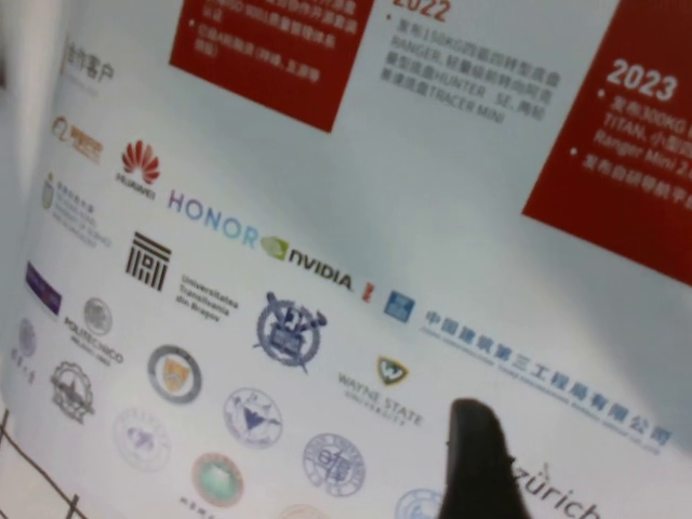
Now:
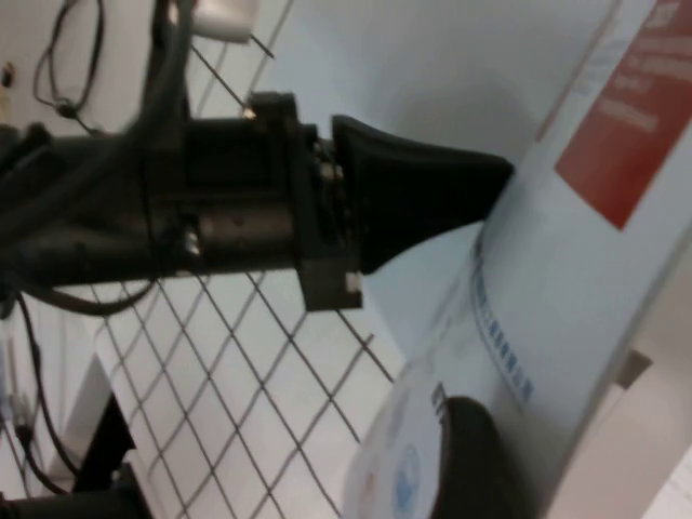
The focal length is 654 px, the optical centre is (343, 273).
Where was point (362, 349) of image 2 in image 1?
out of view
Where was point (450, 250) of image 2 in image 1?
out of view
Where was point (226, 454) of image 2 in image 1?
out of view
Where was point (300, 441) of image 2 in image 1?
out of view
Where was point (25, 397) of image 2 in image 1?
out of view
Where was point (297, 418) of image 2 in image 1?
out of view
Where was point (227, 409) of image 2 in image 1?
out of view
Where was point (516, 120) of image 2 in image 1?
out of view
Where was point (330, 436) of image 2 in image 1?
out of view
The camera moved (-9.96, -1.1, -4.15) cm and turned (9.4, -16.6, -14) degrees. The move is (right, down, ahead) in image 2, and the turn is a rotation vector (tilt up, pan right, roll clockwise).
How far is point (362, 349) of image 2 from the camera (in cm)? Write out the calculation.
In image 1: out of view, so can't triangulate
Depth ≈ 33.0 cm
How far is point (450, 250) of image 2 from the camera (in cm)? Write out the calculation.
In image 1: out of view, so can't triangulate
Depth ≈ 29.8 cm
